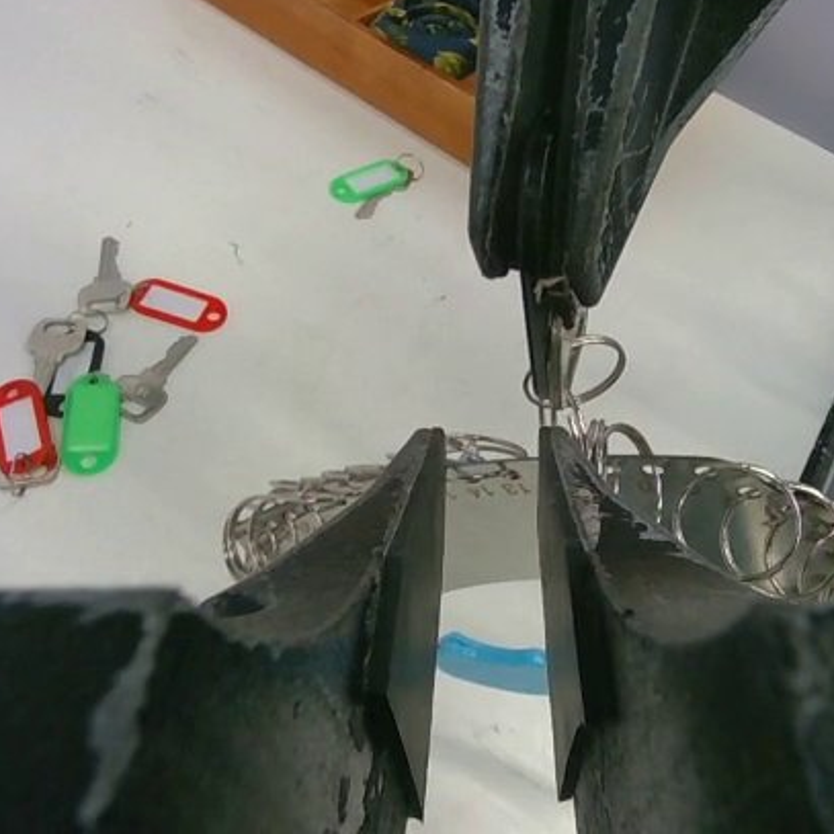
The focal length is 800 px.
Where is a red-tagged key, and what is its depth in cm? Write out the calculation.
Pixel: (158, 300)
Endpoints: (133, 291), (223, 320)
Apparent size = √((223 - 133)² + (320 - 291)²) = 95 px
True size ≈ 4.7 cm
Distance from the camera = focal length × true size / apparent size = 800 × 4.7 / 95 = 39.6 cm
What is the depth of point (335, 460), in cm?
36.1
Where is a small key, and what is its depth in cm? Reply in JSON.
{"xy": [142, 388], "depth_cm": 36.2}
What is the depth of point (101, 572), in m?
0.311
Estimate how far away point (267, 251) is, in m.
0.431
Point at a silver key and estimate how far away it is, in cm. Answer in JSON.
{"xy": [60, 337], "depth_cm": 36.8}
